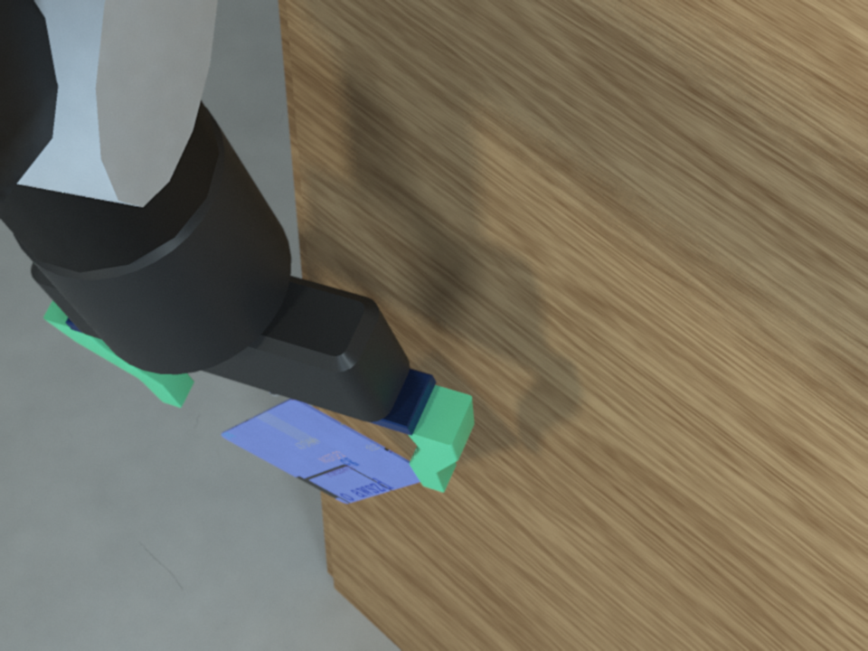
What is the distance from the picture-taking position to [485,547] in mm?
707

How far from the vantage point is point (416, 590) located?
2.580 feet

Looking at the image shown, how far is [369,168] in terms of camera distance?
605 millimetres

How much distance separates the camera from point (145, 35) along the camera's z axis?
393 mm

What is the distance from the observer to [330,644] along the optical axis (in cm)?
84.4

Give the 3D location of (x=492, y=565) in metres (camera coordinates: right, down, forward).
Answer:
(0.023, 0.094, 0.711)

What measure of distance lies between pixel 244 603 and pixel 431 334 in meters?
0.269

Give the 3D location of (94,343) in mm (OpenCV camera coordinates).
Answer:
(-110, 6, 591)

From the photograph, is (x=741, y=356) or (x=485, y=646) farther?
(x=485, y=646)

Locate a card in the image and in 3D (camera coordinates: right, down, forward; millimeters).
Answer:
(322, 452), at (-38, 43, 622)

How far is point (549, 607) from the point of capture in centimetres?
69.3

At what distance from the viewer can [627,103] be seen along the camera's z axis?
0.480 meters

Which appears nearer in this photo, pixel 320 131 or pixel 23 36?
pixel 23 36

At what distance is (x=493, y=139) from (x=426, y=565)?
10.76 inches

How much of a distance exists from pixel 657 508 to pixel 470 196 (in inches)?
4.67

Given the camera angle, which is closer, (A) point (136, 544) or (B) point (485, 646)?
(B) point (485, 646)

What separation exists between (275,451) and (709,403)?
18.0 centimetres

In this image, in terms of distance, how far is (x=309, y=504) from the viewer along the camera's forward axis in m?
0.894
